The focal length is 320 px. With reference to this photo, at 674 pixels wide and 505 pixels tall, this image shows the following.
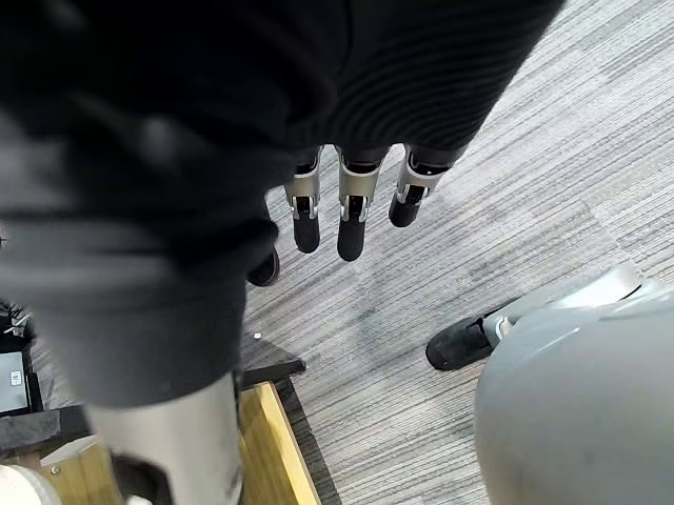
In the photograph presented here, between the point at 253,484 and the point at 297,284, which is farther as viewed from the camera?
the point at 297,284

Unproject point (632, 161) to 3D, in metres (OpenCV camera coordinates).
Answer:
(0.434, -0.149, 0.442)

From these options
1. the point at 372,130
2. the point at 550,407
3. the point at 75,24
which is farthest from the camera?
the point at 550,407

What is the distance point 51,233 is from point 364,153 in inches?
3.88

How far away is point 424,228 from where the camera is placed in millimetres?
537

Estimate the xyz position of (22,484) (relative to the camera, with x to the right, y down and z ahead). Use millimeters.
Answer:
(-198, 142, 198)

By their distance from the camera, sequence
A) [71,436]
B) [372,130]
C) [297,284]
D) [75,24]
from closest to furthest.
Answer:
[75,24] → [372,130] → [71,436] → [297,284]

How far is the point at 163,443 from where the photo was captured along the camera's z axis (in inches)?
2.11

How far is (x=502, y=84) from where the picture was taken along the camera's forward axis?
6.9 cm

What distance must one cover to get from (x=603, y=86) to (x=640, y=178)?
153 millimetres

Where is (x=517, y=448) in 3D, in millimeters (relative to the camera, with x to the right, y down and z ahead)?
(61, 59, 101)

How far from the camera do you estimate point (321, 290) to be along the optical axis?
591 mm

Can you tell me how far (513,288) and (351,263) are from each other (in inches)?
10.25

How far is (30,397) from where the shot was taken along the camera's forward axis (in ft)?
2.666

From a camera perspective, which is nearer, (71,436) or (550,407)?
(550,407)

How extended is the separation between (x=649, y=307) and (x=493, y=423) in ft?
0.218

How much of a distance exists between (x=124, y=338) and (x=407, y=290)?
514 millimetres

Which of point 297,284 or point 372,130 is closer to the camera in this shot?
point 372,130

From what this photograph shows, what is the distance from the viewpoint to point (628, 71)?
45.7 centimetres

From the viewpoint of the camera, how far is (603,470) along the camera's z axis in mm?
79

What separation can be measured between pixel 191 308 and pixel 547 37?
0.703m

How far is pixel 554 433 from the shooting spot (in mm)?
94

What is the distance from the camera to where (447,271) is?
514 mm
